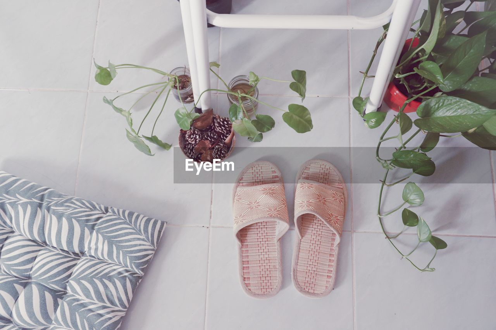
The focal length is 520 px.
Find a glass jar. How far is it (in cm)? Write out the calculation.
Location: (244, 89)
Edges: (235, 77), (253, 113)
Apparent span = √((253 − 235)² + (113 − 77)²) = 40 px
Real span ≈ 8.0 cm
Distance from the camera = focal length × real span ÷ apparent span = 520 × 8.0 ÷ 40 = 104.0 cm
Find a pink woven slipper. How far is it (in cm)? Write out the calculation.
Location: (318, 227)
Edges: (313, 297), (322, 160)
Apparent span = √((322 − 313)² + (297 − 160)²) = 137 px
Real span ≈ 26.2 cm
Distance from the camera = focal length × real span ÷ apparent span = 520 × 26.2 ÷ 137 = 99.4 cm
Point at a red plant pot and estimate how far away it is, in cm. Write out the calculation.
Location: (396, 93)
Edges: (396, 111), (409, 38)
Apparent span = √((409 − 396)² + (111 − 38)²) = 74 px
Real span ≈ 14.0 cm
Distance from the camera = focal length × real span ÷ apparent span = 520 × 14.0 ÷ 74 = 98.4 cm
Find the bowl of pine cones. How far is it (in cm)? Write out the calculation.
Location: (207, 138)
Edges: (181, 148), (232, 128)
Apparent span = √((232 − 181)² + (148 − 128)²) = 55 px
Real span ≈ 10.4 cm
Distance from the camera = focal length × real span ÷ apparent span = 520 × 10.4 ÷ 55 = 98.3 cm
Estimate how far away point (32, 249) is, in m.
0.952
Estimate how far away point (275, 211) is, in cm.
97.0
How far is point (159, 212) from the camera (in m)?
1.018
